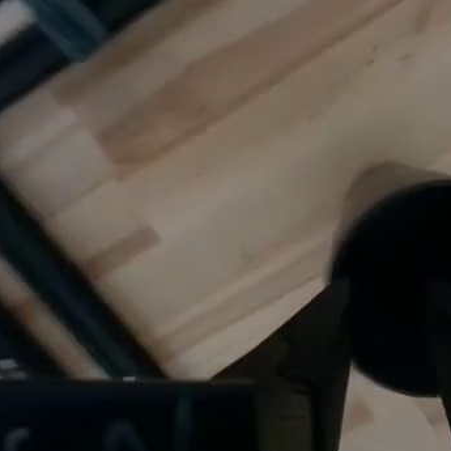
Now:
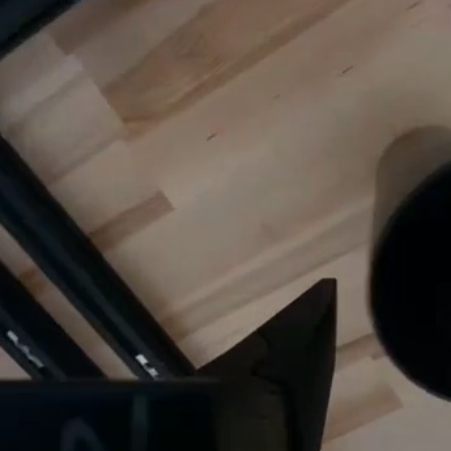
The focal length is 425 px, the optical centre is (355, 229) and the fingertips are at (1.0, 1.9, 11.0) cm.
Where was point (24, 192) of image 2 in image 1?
[20, 229]
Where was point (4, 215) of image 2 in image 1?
[1, 249]
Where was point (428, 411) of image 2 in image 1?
[398, 423]
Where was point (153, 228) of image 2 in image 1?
[141, 258]
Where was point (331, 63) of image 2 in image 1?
[300, 111]
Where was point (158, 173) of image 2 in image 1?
[146, 208]
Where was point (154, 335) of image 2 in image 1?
[142, 358]
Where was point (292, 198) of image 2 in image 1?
[267, 228]
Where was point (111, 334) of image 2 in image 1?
[97, 359]
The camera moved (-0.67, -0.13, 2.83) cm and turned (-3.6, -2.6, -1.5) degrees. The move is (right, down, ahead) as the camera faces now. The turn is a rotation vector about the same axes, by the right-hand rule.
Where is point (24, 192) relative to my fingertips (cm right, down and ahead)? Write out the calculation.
Match in image 1: (20, 229)
Lens distortion: small
Corrected for the turn = (20, 229) rotated by (3.6, 2.6, 1.5) degrees = (50, 194)
Parallax in x = 50 − 24 = 26 px
Pixels from centre = 50 − 355 = -305 px
Depth = (focal length × move right − pixels from centre × move ahead) / parallax = (425 × (-0.67) − (-305) × 2.83) / 26 = (-284.75 − (-863.15)) / 26 = 578.4 / 26 = 22.2 cm
Right of the camera ≈ -17.6 cm
Down from the camera ≈ -1.9 cm
From the fingertips = (right, down, depth) − fingertips = (-17.6, -1.9, 22.2) − (1.0, 1.9, 11.0) = (-18.6, -3.8, 11.2) cm
Between the fingers? no
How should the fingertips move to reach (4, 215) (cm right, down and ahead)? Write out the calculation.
Match in image 1: (1, 249)
Lens distortion: small
Corrected for the turn = (1, 249) rotated by (3.6, 2.6, 1.5) degrees = (33, 213)
Parallax in x = 33 − 4 = 29 px
Pixels from centre = 33 − 355 = -322 px
Depth = (focal length × move right − pixels from centre × move ahead) / parallax = (425 × (-0.67) − (-322) × 2.83) / 29 = (-284.75 − (-911.26)) / 29 = 626.51 / 29 = 21.6 cm
Right of the camera ≈ -18.1 cm
Down from the camera ≈ -0.7 cm
From the fingertips = (right, down, depth) − fingertips = (-18.1, -0.7, 21.6) − (1.0, 1.9, 11.0) = (-19.1, -2.6, 10.6) cm
Between the fingers? no
